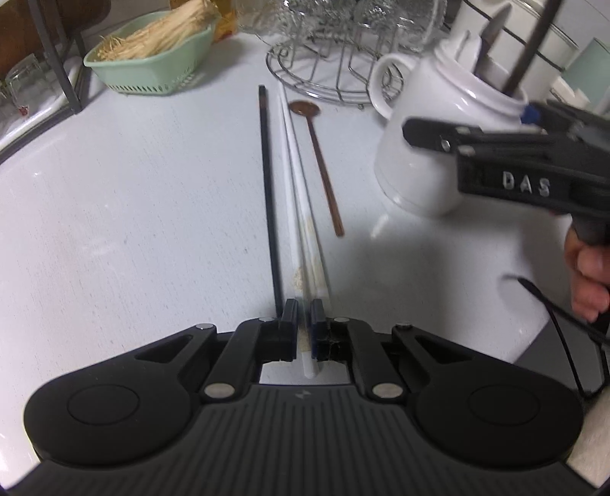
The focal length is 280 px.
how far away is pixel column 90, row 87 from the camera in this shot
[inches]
10.1 inches

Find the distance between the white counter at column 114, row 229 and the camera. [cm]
18.7 centimetres

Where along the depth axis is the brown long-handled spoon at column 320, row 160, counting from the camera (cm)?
23.5 centimetres

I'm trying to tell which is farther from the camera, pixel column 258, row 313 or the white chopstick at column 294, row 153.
The white chopstick at column 294, row 153

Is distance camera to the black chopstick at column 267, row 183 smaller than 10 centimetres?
No

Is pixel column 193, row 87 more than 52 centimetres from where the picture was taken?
No

